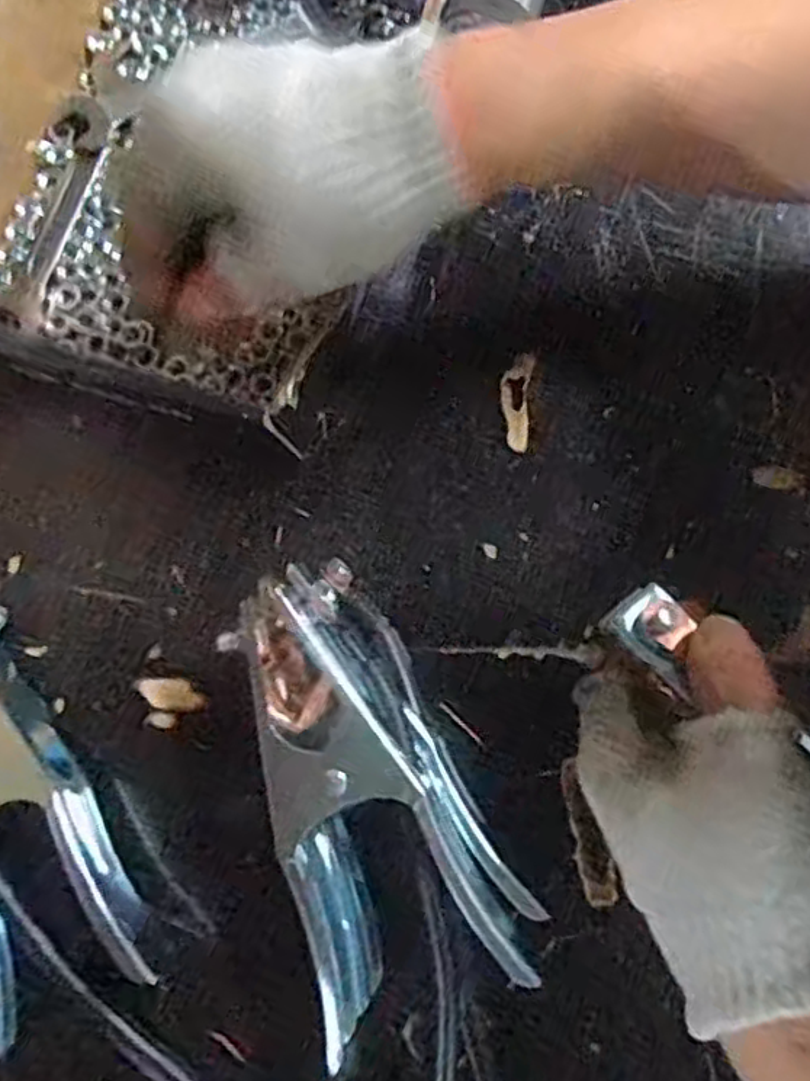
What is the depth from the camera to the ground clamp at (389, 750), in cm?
33.1
